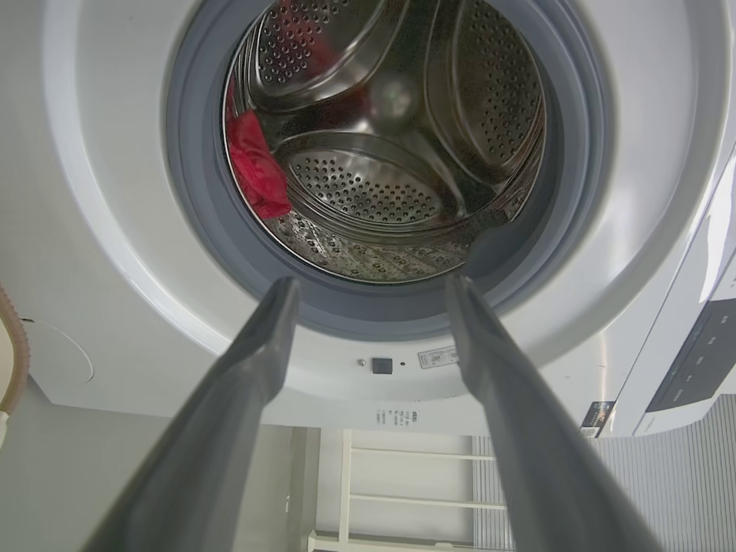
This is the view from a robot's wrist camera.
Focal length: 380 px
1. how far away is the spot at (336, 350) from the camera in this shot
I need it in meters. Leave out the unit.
0.417
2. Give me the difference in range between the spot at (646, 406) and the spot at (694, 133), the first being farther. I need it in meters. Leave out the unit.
0.150
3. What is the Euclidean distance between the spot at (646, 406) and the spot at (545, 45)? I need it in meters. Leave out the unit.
0.384
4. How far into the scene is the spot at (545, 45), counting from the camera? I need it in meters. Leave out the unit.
0.237
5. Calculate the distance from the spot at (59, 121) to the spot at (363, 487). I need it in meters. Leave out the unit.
2.827
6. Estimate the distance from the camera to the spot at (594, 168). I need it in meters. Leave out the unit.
0.278
